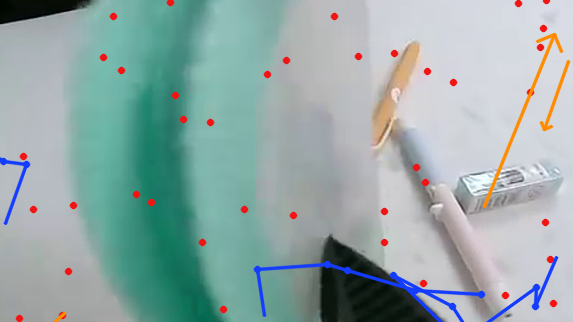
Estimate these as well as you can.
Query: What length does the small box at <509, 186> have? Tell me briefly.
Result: Around 6.0 cm long.
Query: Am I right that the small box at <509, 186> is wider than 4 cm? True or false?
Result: false
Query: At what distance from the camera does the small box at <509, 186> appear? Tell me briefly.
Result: Roughly 30.5 cm from the viewpoint.
